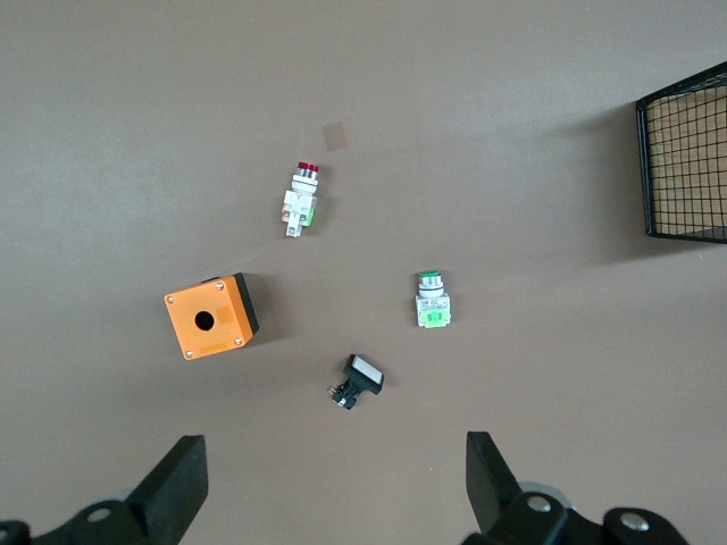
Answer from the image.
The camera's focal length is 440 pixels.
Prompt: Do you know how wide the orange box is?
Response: Roughly 8.6cm.

